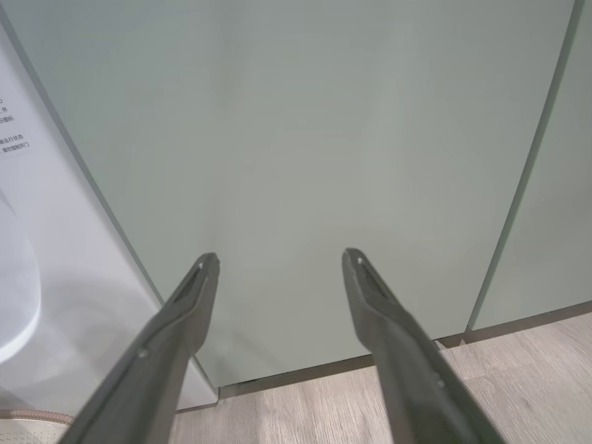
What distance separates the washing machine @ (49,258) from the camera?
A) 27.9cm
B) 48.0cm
A) 27.9cm

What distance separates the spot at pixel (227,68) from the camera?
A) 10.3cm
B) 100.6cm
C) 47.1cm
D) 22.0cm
D) 22.0cm

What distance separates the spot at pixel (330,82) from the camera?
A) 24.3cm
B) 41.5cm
A) 24.3cm

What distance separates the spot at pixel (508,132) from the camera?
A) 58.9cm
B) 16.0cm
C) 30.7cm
C) 30.7cm

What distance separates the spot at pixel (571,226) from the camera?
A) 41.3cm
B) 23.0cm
A) 41.3cm

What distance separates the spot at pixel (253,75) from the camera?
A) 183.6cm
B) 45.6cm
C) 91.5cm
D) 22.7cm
D) 22.7cm

